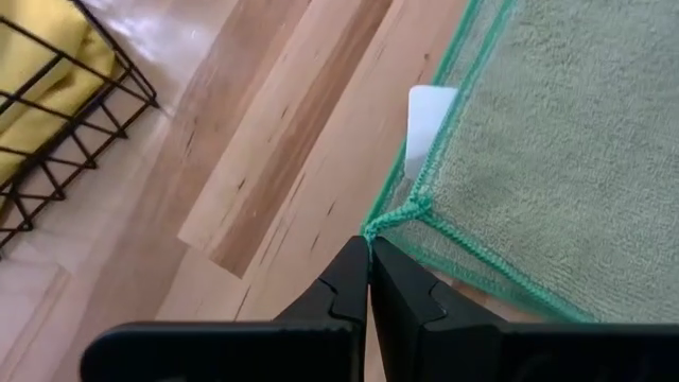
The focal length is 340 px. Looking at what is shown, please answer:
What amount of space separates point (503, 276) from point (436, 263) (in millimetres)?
30

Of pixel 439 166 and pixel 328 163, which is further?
pixel 328 163

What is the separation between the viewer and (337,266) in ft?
0.266

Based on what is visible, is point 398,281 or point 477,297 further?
point 477,297

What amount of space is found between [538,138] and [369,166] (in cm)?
8.2

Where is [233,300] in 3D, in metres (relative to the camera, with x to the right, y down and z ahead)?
(-0.057, 0.056, 0.180)

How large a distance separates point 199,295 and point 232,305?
20 millimetres

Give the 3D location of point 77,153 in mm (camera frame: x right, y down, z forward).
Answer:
(-166, -26, 213)

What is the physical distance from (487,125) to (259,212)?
0.409ft

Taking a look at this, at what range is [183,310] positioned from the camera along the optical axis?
183 mm

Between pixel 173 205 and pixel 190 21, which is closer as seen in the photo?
pixel 173 205

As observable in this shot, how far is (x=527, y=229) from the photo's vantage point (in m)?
0.156

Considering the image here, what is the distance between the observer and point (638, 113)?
15.9 cm

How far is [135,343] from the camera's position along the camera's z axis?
3.4 centimetres

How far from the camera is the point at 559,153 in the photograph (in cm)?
16.1

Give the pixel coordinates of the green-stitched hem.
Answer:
(392, 216)

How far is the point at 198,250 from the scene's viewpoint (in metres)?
0.188

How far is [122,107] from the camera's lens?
214 mm

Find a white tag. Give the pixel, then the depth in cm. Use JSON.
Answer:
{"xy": [425, 125], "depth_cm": 17.2}
